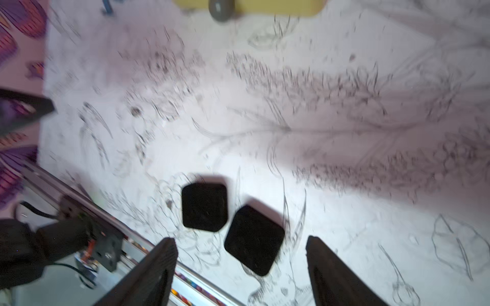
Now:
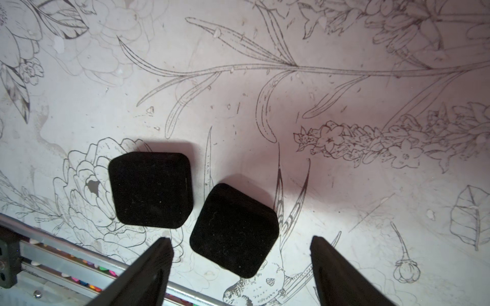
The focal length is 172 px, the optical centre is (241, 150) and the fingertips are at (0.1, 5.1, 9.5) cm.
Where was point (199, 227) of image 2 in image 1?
[230, 232]
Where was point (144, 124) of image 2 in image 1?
[201, 165]
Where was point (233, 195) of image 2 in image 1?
[252, 212]
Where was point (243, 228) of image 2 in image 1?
[257, 235]
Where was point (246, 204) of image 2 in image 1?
[260, 218]
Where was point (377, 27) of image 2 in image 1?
[339, 105]
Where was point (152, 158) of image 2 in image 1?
[205, 185]
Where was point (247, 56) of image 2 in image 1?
[261, 125]
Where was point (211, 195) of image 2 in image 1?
[238, 210]
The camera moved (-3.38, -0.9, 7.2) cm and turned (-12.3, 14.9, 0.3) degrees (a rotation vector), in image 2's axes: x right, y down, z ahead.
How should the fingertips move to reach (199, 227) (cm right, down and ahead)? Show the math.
In image 1: (230, 232)
Lens distortion: small
With the camera's turn undone = (230, 232) rotated by (12.3, -14.9, -0.3) degrees = (186, 193)
Disparity in y = 193 - 227 = -34 px
Pixels from centre = 193 - 150 = 43 px
Depth = (focal length * move down - pixels from centre * move ahead) / disparity = (172 * (-0.9) - 43 * 7.2) / (-34) = (-154.8 - 309.6) / (-34) = -464.4 / (-34) = 13.7 cm
Right of the camera: about -3.3 cm
Down from the camera: about 5.7 cm
From the fingertips = (right, down, depth) - fingertips = (-3.3, 5.7, 13.7) - (0.1, 5.1, 9.5) = (-3.4, 0.6, 4.2) cm
Between the fingers? no
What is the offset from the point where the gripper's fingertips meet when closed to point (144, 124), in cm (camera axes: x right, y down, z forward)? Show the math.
In image 1: (201, 165)
Lens distortion: small
With the camera's turn undone = (201, 165) rotated by (12.3, -14.9, -0.3) degrees = (149, 128)
Disparity in x = 149 - 144 = 5 px, too small to triangulate
Estimated depth: about 14.2 cm
Right of the camera = (x - centre x) * depth / focal length = (144 - 241) * 14.2 / 172 = -8.0 cm
Down from the camera = (y - centre y) * depth / focal length = (124 - 150) * 14.2 / 172 = -2.1 cm
From the fingertips = (right, down, depth) - fingertips = (-8.0, -2.1, 14.2) - (0.1, 5.1, 9.5) = (-8.1, -7.2, 4.7) cm
Between the fingers? no
